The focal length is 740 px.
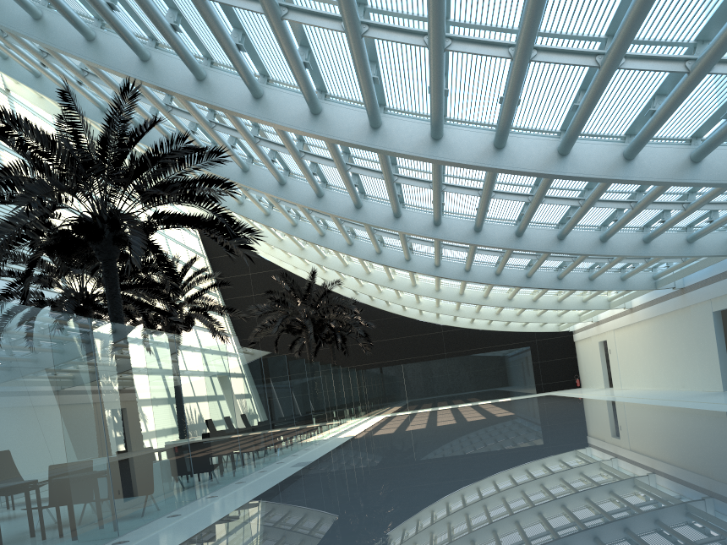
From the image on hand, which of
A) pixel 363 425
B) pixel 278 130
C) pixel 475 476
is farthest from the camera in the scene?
pixel 363 425

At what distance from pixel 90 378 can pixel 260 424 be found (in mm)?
7817

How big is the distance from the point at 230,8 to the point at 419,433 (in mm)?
13630

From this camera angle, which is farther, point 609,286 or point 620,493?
point 609,286

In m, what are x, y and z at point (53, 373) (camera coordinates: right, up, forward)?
(-3.28, -1.07, 7.75)

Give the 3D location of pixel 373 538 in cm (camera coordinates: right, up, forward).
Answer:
(9, -245, 654)

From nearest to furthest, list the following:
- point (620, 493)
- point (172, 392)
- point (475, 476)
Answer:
point (620, 493), point (475, 476), point (172, 392)

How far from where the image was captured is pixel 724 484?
6.87 meters

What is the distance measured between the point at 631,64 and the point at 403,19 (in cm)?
260

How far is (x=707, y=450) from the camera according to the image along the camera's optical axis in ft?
30.7

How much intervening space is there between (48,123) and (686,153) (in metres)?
23.9

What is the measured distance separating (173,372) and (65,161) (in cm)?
390

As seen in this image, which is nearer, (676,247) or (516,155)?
(516,155)

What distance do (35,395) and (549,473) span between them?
6.16 metres

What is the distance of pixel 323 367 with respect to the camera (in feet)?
86.4

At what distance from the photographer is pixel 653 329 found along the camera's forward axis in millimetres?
26368

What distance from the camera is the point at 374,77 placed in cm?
1031

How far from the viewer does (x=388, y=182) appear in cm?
1474

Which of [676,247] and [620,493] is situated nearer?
[620,493]

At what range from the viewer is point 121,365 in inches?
373

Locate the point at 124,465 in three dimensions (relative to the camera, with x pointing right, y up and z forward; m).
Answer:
(-2.98, -2.40, 8.96)

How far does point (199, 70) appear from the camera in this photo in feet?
39.0

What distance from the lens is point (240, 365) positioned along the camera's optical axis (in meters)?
15.2
